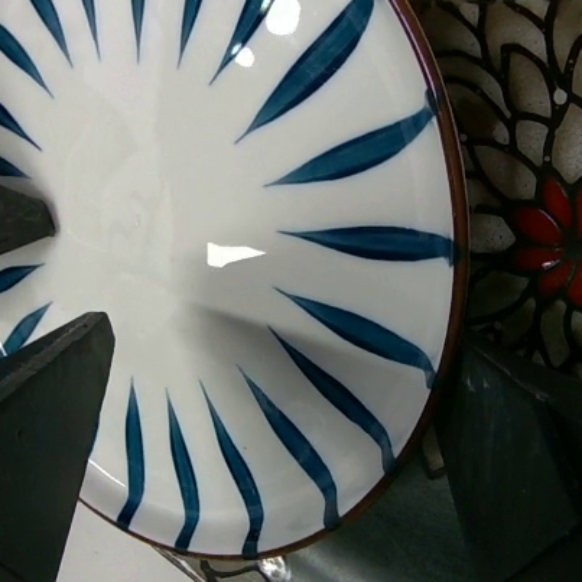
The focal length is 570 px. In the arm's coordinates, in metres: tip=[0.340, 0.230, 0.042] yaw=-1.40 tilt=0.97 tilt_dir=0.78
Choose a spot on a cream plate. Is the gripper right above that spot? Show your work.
Cream plate: at (198, 74)
Going straight down, the gripper lands at: (272, 322)
Offset right in the picture ≈ -0.019 m
Offset up in the picture ≈ 0.066 m
Picture right, in the arm's axes = (cos(yaw), sin(yaw)) = (cos(-1.40), sin(-1.40)) = (0.170, -0.985)
Picture up, in the arm's axes = (-sin(yaw), cos(yaw)) = (0.985, 0.170)
Move = offset right * picture right + offset up * picture up = -0.019 * (0.170, -0.985) + 0.066 * (0.985, 0.170) = (0.062, 0.030) m
Target = tip + move = (0.340, 0.230) + (0.062, 0.030) = (0.402, 0.260) m
Length of the move = sqrt(0.062^2 + 0.030^2) = 0.069 m
Lined up (within 0.02 m)? 0.069 >= 0.02, so no
